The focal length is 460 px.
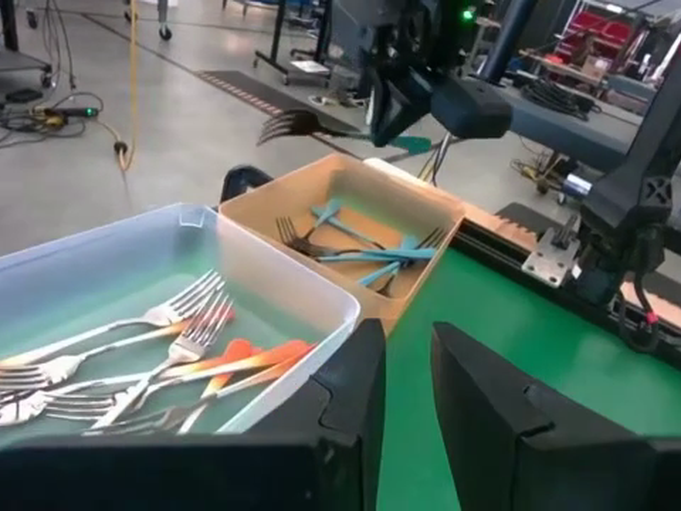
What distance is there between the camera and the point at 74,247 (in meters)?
0.34

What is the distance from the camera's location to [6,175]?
202.2 cm

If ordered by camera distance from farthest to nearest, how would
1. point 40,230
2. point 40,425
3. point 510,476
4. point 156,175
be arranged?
point 156,175, point 40,230, point 40,425, point 510,476

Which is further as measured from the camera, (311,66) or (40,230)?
(311,66)

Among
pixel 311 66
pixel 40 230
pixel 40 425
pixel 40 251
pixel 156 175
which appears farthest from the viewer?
pixel 311 66

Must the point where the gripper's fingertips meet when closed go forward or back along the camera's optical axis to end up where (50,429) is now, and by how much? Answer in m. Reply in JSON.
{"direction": "forward", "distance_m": 0.168}

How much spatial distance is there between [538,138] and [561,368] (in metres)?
0.57

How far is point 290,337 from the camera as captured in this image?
38.5 centimetres

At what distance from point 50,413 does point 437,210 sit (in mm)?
440

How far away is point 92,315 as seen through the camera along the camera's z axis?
1.168 feet

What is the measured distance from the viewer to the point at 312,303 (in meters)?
0.37

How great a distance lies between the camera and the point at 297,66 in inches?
176.76

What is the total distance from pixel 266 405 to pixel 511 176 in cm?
372.0

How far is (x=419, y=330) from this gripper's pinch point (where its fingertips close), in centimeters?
34.0

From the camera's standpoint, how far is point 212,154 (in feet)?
8.89

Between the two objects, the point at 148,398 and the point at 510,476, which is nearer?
the point at 510,476

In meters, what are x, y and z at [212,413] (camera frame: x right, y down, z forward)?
(-0.085, 0.105, 0.308)

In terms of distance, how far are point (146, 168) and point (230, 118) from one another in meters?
1.01

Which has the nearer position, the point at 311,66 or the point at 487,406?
the point at 487,406

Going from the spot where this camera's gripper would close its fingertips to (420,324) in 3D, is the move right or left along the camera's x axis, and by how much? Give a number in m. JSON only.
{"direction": "right", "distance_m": 0.063}

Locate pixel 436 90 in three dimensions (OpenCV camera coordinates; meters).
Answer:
(0.071, -0.121, 0.334)

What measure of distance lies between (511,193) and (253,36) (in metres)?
3.59

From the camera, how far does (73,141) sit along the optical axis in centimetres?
241.4

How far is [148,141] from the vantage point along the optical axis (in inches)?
103.78

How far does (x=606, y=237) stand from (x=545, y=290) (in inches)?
3.68

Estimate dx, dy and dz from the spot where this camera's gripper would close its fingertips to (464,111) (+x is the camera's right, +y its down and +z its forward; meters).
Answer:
(0.070, -0.121, 0.208)

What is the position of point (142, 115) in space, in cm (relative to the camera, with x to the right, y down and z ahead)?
(-121.6, -86.1, 290.2)
